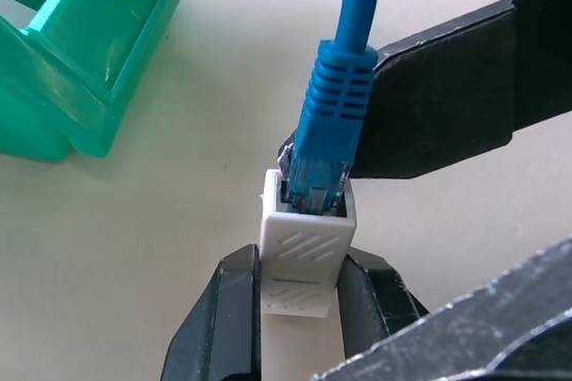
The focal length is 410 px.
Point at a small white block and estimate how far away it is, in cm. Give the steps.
Location: (303, 247)
Edge pixels: (259, 240), (348, 247)
Size in pixels = √((348 − 259)² + (247 − 240)²) = 89 px
True size ≈ 1.9 cm
Distance from the camera = focal length × true size ÷ size in pixels = 410 × 1.9 ÷ 89 = 8.8 cm
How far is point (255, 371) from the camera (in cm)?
6.1
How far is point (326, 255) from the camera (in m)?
0.089
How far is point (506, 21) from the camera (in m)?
0.069
